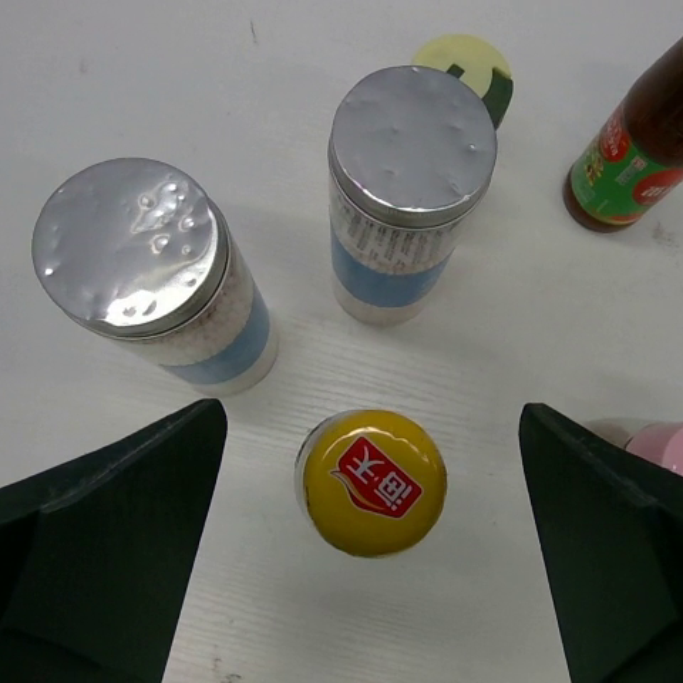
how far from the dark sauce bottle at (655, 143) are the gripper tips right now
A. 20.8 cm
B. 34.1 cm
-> A
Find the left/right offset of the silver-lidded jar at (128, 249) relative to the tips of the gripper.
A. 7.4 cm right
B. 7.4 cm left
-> B
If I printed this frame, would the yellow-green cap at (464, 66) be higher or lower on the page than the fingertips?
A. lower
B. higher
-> B
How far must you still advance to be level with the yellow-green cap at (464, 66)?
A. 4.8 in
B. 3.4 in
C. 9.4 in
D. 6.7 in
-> D
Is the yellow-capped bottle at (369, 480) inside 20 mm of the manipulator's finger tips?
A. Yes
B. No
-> B
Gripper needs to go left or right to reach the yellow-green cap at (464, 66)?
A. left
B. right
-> B
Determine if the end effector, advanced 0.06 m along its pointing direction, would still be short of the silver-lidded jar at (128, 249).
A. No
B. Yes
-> A
